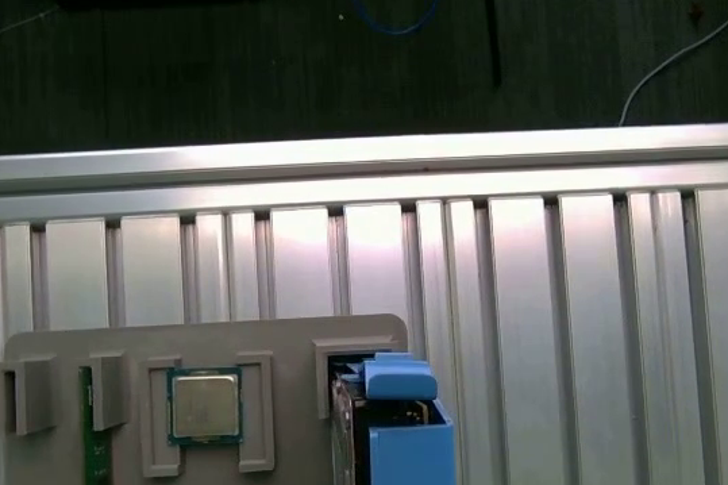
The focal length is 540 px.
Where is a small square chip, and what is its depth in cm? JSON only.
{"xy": [204, 404], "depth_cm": 26.0}
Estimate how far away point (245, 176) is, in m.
0.288
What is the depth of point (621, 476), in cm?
28.9
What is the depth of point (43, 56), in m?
1.095
